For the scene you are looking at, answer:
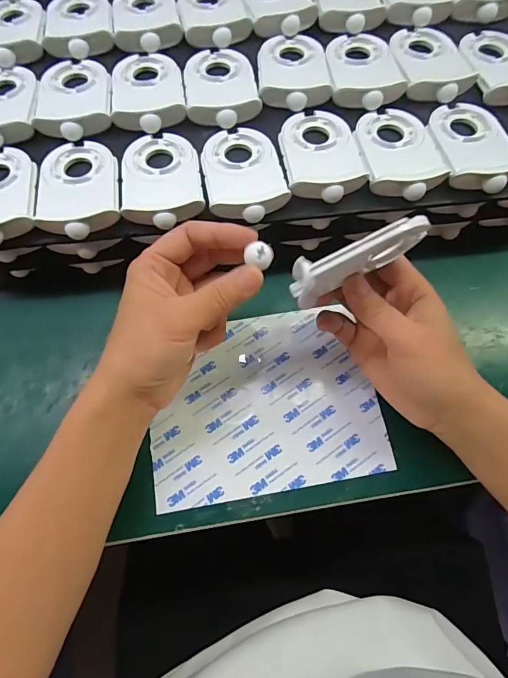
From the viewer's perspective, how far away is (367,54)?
1.176ft

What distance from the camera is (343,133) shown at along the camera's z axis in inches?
12.76

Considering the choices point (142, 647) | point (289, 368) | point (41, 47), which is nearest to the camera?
point (289, 368)

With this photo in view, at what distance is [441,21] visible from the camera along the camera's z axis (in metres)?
0.38

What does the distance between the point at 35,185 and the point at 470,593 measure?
0.60m

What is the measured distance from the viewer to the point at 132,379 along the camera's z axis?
0.765 ft

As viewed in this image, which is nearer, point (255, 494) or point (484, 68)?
point (255, 494)

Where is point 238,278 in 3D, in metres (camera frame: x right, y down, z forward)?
(-0.009, -0.035, 0.241)

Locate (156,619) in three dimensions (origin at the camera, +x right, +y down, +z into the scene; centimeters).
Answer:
(-12.9, 37.3, 54.2)

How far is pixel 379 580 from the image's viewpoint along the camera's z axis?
21.24 inches

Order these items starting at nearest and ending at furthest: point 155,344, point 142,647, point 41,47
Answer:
point 155,344
point 41,47
point 142,647

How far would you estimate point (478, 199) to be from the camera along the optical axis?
0.32 m

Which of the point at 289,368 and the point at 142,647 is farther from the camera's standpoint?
the point at 142,647

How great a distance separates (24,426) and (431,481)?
0.30 metres

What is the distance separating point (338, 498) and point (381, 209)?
8.55 inches

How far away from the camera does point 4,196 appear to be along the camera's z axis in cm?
30.1

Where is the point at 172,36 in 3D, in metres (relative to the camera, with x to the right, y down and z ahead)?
(-0.071, -0.264, 0.363)

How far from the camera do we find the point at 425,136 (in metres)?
0.32

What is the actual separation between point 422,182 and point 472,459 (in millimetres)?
196

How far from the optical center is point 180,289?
0.27 m

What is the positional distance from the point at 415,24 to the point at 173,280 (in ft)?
1.10

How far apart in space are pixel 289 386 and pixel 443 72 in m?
0.29

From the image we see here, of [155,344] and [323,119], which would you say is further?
[323,119]
